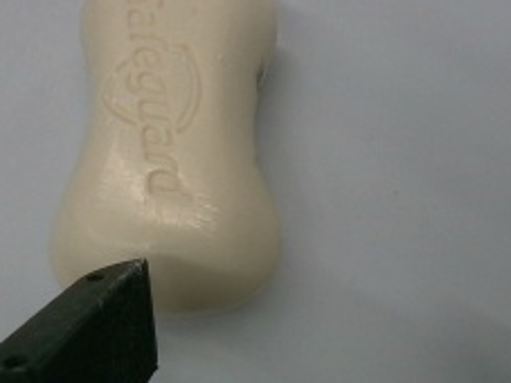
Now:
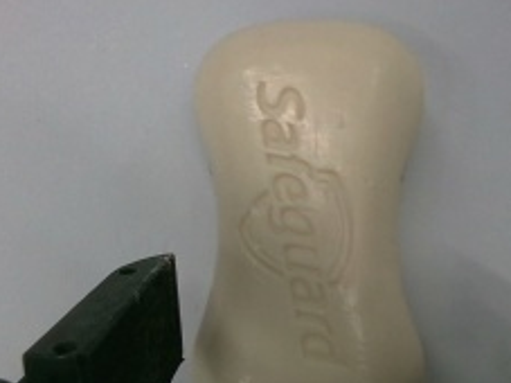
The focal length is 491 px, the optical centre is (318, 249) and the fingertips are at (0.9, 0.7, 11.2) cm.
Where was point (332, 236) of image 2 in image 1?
[181, 94]
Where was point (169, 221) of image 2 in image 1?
[57, 146]
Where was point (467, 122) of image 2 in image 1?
[327, 66]
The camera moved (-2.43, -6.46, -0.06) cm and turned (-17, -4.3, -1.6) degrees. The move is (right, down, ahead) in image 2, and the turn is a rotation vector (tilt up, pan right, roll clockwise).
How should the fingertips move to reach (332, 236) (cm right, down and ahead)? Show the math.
Match in image 1: (181, 94)
Lens distortion: small
Without the rotation = (181, 94) rotated by (17, 4.3, 1.6) degrees = (209, -88)
Disparity in y = -88 - 236 = -324 px
Pixels from centre = -88 - 249 = -337 px
Depth = (focal length × move down - pixels from centre × move ahead) / disparity = (491 × (-6.46) - (-337) × (-0.06)) / (-324) = (-3171.86 - 20.22) / (-324) = -3192.08 / (-324) = 9.9 cm
Right of the camera = (x - centre x) × depth / focal length = (332 - 318) × 9.9 / 491 = 0.3 cm
Down from the camera = (y - centre y) × depth / focal length = (236 - 249) × 9.9 / 491 = -0.3 cm
From the fingertips = (right, down, depth) - fingertips = (0.3, -0.3, 9.9) - (0.9, 0.7, 11.2) = (-0.6, -1.0, -1.3) cm
Is that point where the fingertips would close? maybe
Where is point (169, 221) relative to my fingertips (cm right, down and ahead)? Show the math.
Match in image 1: (57, 146)
Lens distortion: small
Without the rotation = (57, 146) rotated by (17, 4.3, 1.6) degrees = (81, -22)
Disparity in y = -22 - 221 = -243 px
Pixels from centre = -22 - 249 = -271 px
Depth = (focal length × move down - pixels from centre × move ahead) / disparity = (491 × (-6.46) - (-271) × (-0.06)) / (-243) = (-3171.86 - 16.26) / (-243) = -3188.12 / (-243) = 13.1 cm
Right of the camera = (x - centre x) × depth / focal length = (169 - 318) × 13.1 / 491 = -4.0 cm
Down from the camera = (y - centre y) × depth / focal length = (221 - 249) × 13.1 / 491 = -0.7 cm
From the fingertips = (right, down, depth) - fingertips = (-4.0, -0.7, 13.1) - (0.9, 0.7, 11.2) = (-4.9, -1.4, 1.9) cm
Is that point where the fingertips would close? no
